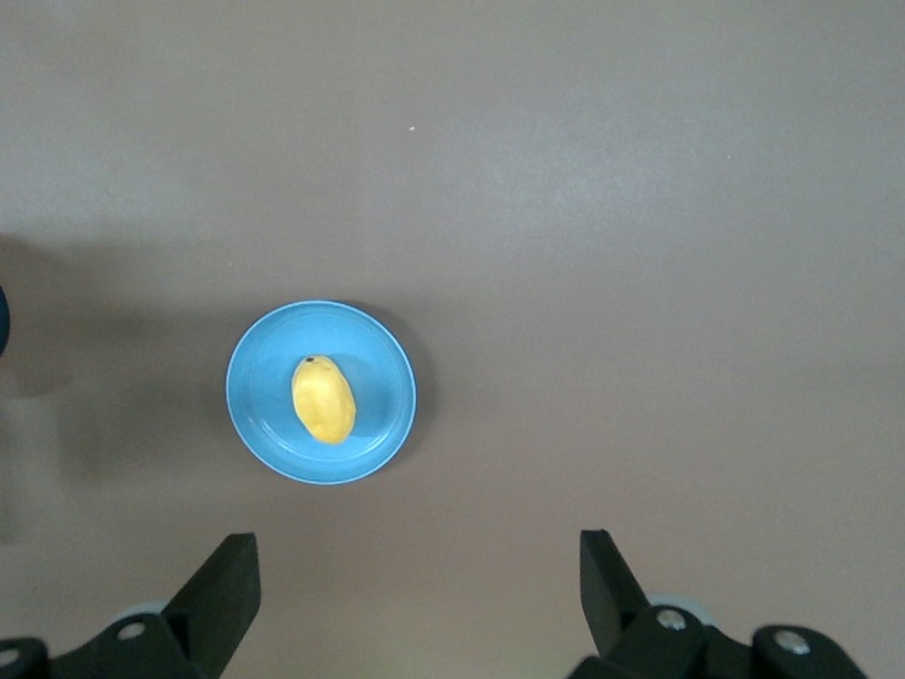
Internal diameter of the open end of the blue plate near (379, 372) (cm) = 18.5
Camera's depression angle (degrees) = 80
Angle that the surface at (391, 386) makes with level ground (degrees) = 16
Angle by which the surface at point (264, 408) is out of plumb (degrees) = 82
